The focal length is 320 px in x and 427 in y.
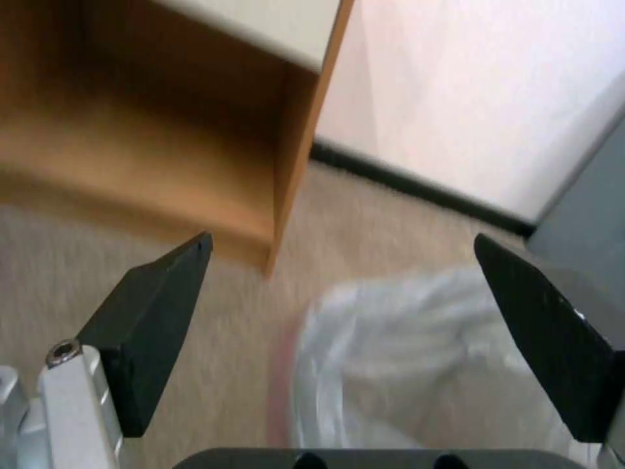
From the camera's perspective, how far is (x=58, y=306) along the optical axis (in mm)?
389

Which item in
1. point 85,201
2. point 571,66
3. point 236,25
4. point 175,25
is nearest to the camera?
point 236,25

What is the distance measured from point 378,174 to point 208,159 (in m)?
0.463

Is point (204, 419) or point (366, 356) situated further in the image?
point (366, 356)

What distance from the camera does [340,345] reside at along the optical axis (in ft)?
1.642

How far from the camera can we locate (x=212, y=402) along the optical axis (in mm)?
395

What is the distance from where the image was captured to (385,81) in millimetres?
716

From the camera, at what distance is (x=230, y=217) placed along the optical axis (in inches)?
18.87

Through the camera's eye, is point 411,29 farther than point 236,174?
Yes

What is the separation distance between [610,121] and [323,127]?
75.2 centimetres

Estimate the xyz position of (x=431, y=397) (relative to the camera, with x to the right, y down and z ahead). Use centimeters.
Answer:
(19.8, 20.4, 52.6)

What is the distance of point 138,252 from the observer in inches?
18.48

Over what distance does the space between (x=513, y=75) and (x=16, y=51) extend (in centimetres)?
91.3

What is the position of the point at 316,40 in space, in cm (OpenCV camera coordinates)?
(0.3, -15.8, 34.3)

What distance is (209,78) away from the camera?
2.106 ft

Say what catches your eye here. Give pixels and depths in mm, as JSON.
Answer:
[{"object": "bag", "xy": [417, 365], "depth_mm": 543}]

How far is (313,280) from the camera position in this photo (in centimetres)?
57.0

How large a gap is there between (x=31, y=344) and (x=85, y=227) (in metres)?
0.142
